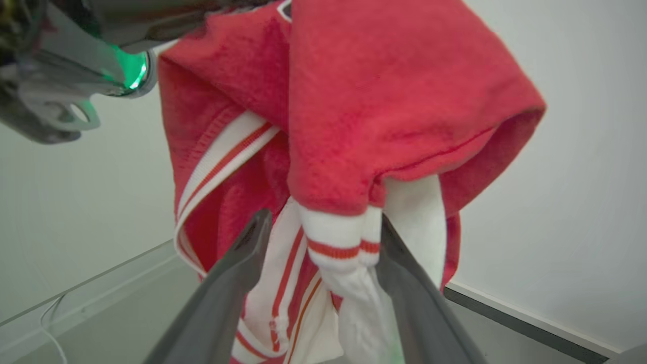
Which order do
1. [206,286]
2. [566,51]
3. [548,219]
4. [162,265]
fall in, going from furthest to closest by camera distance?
[162,265] → [548,219] → [566,51] → [206,286]

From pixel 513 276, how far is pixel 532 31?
515 mm

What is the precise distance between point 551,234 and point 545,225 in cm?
2.3

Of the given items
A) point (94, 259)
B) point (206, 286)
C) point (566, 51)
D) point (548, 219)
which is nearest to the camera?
point (206, 286)

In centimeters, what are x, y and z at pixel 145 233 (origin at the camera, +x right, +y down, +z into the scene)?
(-50.2, 8.8, 68.8)

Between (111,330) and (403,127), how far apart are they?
82.1cm

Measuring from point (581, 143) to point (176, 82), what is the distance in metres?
0.612

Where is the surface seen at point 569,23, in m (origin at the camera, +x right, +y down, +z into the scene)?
(0.400, -0.292, 0.369)

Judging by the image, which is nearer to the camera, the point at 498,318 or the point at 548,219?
the point at 548,219

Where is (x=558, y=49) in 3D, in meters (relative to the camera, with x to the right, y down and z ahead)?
(0.396, -0.257, 0.390)

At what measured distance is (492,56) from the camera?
8.0 cm

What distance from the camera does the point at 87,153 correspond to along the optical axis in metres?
0.538

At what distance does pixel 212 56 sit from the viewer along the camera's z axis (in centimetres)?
8.5

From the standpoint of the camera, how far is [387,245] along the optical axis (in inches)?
3.39

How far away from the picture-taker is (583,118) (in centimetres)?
40.3

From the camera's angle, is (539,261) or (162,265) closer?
(539,261)

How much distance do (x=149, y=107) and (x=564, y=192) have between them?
94.8 cm

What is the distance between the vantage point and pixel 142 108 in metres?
0.604

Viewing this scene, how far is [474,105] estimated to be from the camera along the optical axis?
0.256ft

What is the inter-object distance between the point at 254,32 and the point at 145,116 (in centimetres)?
69.3

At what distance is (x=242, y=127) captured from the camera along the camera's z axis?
0.344 feet

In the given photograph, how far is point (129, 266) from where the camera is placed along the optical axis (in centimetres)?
67.6

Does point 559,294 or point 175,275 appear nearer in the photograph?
point 559,294
